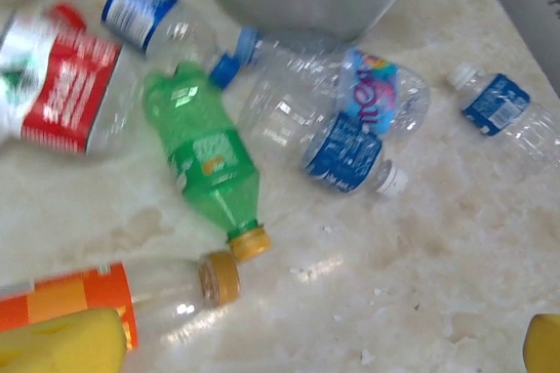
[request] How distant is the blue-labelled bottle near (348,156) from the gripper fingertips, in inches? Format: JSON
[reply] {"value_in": 10.0}
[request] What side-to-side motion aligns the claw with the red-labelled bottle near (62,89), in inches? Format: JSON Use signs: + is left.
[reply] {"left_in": 7.0}
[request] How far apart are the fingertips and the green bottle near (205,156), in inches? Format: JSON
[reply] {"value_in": 8.7}
